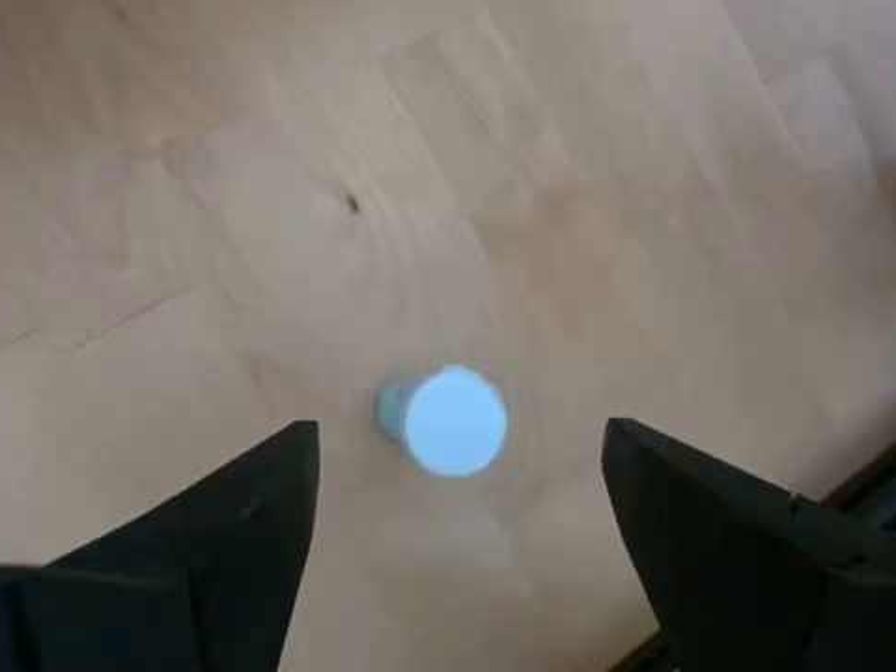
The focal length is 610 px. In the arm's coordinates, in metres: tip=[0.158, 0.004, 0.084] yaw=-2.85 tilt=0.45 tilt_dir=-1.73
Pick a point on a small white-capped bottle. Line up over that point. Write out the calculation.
Small white-capped bottle: pixel (445, 420)
Going straight down, the gripper lands at: (417, 422)
Gap right in the image ≈ 0.007 m
Gap up in the image ≈ 0.000 m
Image right, in the arm's axes = (cos(yaw), sin(yaw)) = (cos(-2.85), sin(-2.85)) = (-0.958, -0.287)
Image up, in the arm's axes = (-sin(yaw), cos(yaw)) = (0.287, -0.958)
Move = gap right × image right + gap up × image up = 0.007 × (-0.958, -0.287) + 0.000 × (0.287, -0.958) = (-0.007, -0.002) m
Goal = tip + move = (0.158, 0.004) + (-0.007, -0.002) = (0.151, 0.002) m
Length of the move = √((-0.007)² + (-0.002)²) = 0.007 m
Lined up before the move (within 0.02 m)? 0.007 < 0.02, so yes
